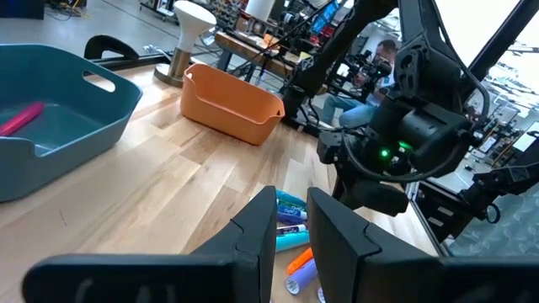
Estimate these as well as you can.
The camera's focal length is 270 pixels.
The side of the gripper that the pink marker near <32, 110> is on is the left.
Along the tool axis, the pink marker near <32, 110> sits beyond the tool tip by 23.7 centimeters.
